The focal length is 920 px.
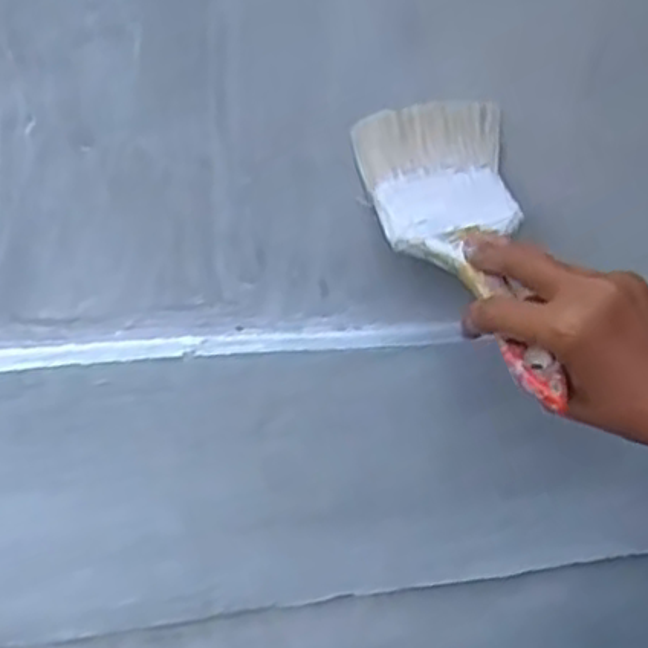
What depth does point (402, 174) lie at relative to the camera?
20.32 inches

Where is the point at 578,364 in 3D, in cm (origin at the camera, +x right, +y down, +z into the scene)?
(11.4, 1.8, 40.3)

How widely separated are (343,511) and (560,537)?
0.163 meters

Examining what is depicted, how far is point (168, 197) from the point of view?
0.519 metres

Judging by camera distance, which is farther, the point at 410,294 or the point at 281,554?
the point at 281,554

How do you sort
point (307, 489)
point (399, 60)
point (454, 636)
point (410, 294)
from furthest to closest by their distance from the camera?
point (454, 636) > point (307, 489) > point (410, 294) > point (399, 60)

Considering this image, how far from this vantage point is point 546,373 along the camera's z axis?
427mm

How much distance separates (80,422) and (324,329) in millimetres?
149

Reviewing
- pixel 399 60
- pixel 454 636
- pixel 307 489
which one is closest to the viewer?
pixel 399 60

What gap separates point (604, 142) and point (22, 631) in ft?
1.567

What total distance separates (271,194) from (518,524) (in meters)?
0.301

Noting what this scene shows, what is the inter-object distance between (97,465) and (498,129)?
12.04 inches

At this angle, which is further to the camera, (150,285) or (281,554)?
(281,554)

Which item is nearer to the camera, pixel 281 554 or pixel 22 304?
pixel 22 304

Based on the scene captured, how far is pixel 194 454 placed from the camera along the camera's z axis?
0.573 meters

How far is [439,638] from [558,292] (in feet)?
1.267

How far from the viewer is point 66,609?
607mm

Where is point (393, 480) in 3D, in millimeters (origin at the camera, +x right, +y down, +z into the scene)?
(48, 106, 624)

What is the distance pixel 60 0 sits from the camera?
46.7cm

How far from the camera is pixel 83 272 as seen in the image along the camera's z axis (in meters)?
0.528

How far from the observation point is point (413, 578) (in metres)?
0.661

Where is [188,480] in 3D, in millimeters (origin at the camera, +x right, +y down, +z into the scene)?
(-82, 96, 581)

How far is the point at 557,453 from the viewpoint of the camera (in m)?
0.616
